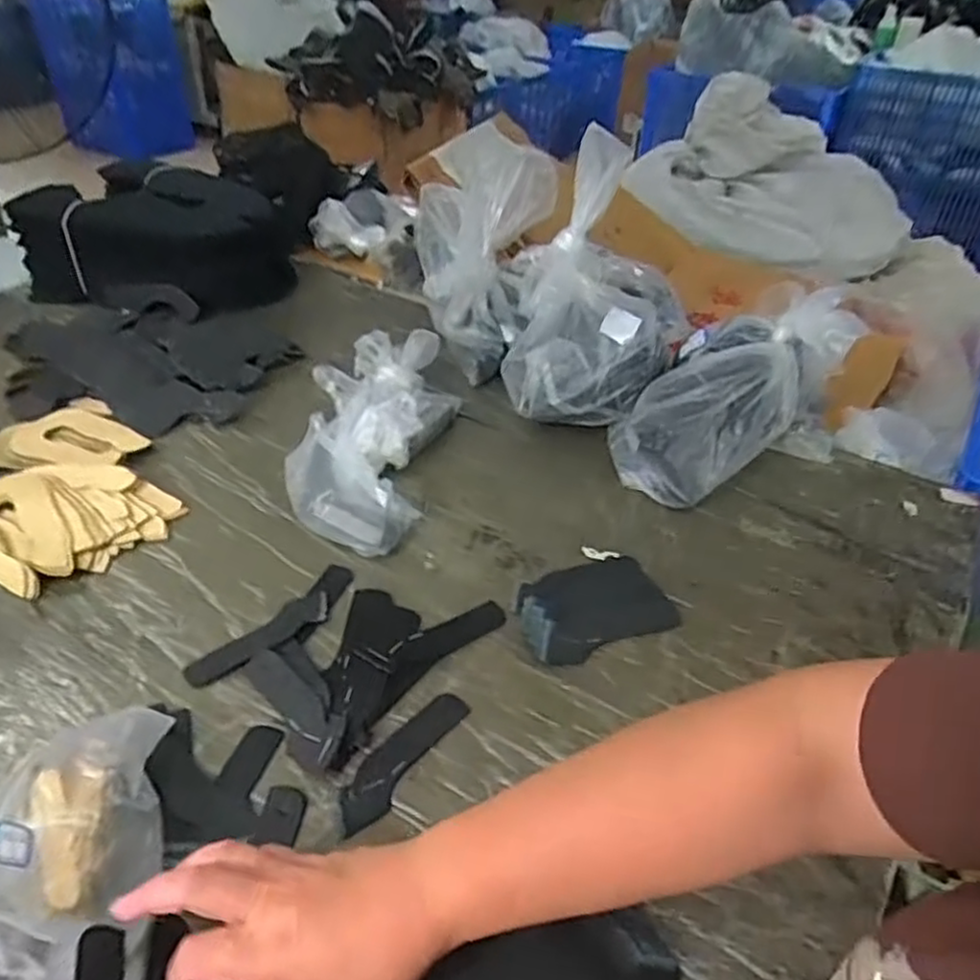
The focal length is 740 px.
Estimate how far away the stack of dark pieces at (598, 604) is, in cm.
62.2
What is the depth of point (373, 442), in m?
0.728
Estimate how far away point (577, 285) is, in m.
0.700
